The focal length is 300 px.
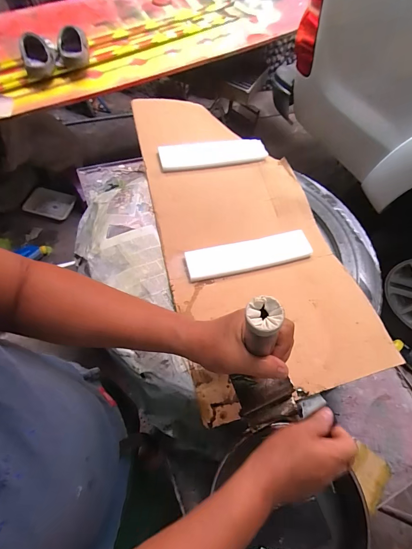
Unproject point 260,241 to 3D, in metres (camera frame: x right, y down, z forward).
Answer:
(0.128, -0.078, 0.685)

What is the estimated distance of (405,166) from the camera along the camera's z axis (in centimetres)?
101.9

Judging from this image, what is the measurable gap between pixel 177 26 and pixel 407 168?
4.069 ft

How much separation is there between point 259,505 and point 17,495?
0.742ft

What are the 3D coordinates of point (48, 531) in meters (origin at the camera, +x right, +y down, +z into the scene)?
(-0.144, 0.237, 0.291)

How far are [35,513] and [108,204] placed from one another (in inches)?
23.40

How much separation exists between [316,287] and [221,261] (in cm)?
21.6

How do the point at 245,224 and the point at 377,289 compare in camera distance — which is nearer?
the point at 377,289

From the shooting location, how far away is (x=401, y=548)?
44.46 inches

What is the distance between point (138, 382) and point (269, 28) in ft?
4.919

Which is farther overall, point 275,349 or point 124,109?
point 124,109

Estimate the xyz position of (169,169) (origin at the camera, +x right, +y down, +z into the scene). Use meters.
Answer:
(-0.087, -0.265, 0.752)

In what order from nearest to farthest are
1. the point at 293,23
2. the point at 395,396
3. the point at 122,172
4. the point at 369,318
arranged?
the point at 369,318 → the point at 395,396 → the point at 122,172 → the point at 293,23

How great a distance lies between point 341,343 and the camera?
55.8cm

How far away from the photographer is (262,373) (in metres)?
0.297

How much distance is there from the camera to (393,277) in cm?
134.8

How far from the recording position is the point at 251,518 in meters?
0.308

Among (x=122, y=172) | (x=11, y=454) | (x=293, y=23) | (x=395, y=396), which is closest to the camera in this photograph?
(x=11, y=454)

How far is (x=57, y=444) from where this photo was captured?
12.43 inches

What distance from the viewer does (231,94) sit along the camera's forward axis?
1551 mm

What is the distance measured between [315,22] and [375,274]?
3.267ft

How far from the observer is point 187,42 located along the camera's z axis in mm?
1350

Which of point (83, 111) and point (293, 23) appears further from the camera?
point (83, 111)
